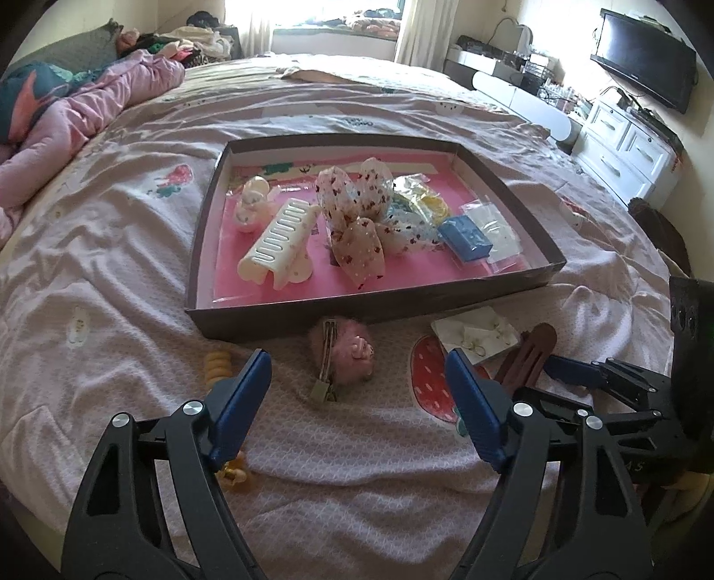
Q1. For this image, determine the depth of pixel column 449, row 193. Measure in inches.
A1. About 11.7 in.

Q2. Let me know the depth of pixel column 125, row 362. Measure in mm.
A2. About 122 mm.

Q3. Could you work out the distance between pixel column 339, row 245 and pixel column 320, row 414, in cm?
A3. About 11.2 cm.

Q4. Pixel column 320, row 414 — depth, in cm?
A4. About 13.3 cm.

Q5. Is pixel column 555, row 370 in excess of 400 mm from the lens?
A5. No.

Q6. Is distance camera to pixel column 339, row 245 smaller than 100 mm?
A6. No.

